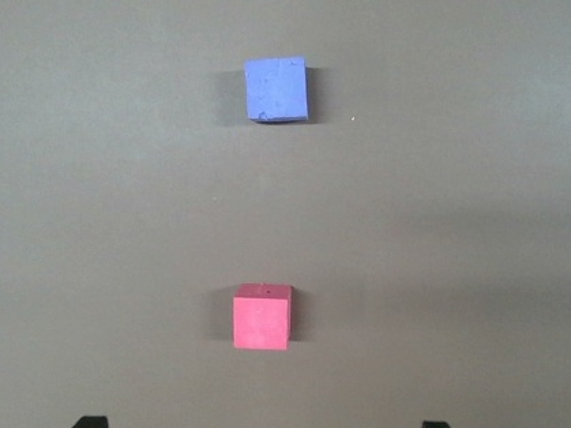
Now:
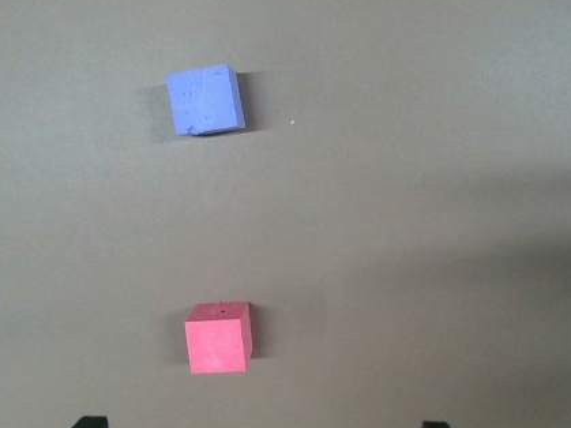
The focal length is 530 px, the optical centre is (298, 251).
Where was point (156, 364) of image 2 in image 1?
[195, 338]
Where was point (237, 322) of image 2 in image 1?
[284, 302]
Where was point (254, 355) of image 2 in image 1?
[291, 337]
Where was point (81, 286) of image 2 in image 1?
[132, 256]
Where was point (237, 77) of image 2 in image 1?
[306, 71]
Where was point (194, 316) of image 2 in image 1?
[241, 293]
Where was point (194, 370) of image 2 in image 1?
[237, 344]
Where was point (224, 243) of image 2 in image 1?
[275, 227]
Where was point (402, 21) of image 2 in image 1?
[467, 34]
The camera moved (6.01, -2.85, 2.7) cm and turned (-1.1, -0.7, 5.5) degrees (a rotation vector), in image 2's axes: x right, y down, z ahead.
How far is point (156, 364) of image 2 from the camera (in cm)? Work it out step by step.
Same point in image 1: (195, 338)
Lens distortion: small
With the camera's turn undone = (195, 338) rotated by (1.1, 0.7, -5.5) degrees = (210, 337)
Shift in x = 210 − 156 = 54 px
Pixels from centre = 210 − 298 = -88 px
Depth = (focal length × move right − pixels from centre × move ahead) ÷ shift = (530 × 6.01 − (-88) × 2.7) ÷ 54 = (3185.3 − (-237.6)) ÷ 54 = 3422.9 ÷ 54 = 63.4 cm
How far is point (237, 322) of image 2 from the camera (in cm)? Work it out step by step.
Same point in image 1: (284, 302)
Lens distortion: small
With the camera's turn undone = (284, 302) rotated by (1.1, 0.7, -5.5) degrees = (295, 293)
Shift in x = 295 − 237 = 58 px
Pixels from centre = 295 − 298 = -3 px
Depth = (focal length × move right − pixels from centre × move ahead) ÷ shift = (530 × 6.01 − (-3) × 2.7) ÷ 58 = (3185.3 − (-8.1)) ÷ 58 = 3193.4 ÷ 58 = 55.1 cm
